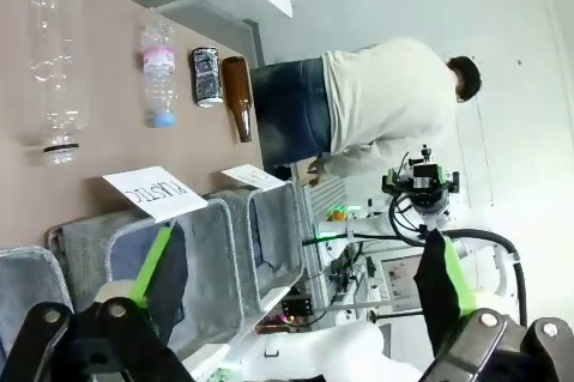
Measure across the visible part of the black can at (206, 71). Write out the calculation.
Real size: about 11.1 cm
Edge pixels: (204, 46), (209, 106)
Apparent size = sqrt((209 - 204)^2 + (106 - 46)^2) = 60 px
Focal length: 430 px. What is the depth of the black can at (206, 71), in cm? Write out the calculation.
Depth = focal length * real size / apparent size = 430 * 11.1 / 60 = 79.5 cm
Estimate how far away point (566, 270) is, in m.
2.24
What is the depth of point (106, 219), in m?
0.44
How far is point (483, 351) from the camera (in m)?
0.08
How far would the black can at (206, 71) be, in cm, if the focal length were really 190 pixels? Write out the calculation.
Depth = focal length * real size / apparent size = 190 * 11.1 / 60 = 35.1 cm
